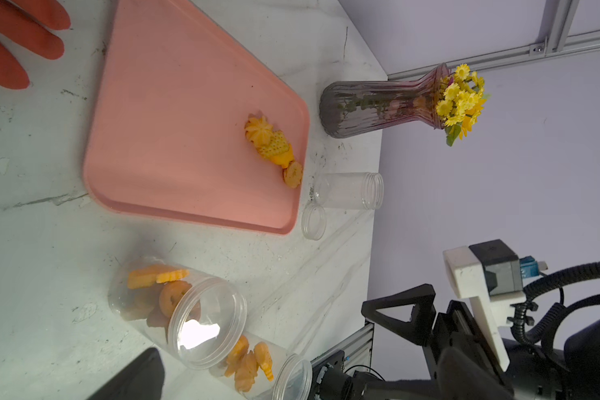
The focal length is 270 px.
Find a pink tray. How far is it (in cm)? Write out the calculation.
Position in the image: (171, 163)
Opposite edges: (186, 220), (214, 22)
Apparent span = sqrt((214 - 186)**2 + (220 - 22)**2) = 200 px
Real span ~ 22.2 cm
Distance = focal length * real span / apparent span = 270 * 22.2 / 200 = 30.0 cm
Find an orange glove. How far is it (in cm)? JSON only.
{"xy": [0, 17], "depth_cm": 18.3}
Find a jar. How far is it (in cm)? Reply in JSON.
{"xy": [179, 305], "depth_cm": 20.2}
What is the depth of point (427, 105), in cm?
43.7
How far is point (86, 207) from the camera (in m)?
0.244
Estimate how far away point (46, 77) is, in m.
0.217
